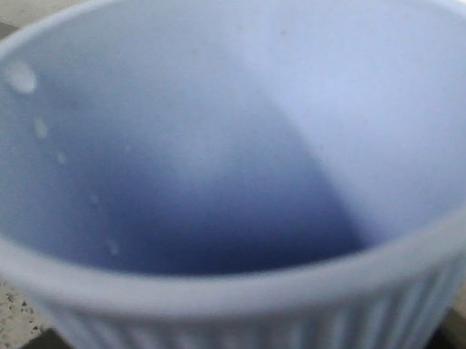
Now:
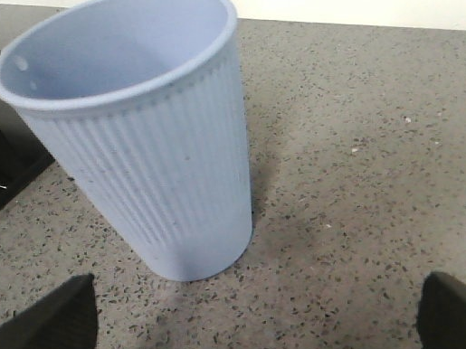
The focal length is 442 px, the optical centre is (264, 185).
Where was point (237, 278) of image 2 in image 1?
out of view
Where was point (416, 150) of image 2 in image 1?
out of view
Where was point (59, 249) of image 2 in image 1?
out of view
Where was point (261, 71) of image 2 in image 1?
hidden
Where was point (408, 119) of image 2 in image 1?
out of view
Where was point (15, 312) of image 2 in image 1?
out of view
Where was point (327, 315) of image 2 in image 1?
out of view
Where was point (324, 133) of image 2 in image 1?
hidden
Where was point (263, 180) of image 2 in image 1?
hidden
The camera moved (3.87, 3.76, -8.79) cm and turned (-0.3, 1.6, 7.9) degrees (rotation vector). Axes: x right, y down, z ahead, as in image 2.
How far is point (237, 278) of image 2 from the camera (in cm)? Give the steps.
In image 1: out of view, so can't triangulate
Estimated depth ~ 20.1 cm
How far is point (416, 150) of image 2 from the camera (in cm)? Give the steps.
In image 1: out of view, so can't triangulate
Estimated depth ~ 24.5 cm
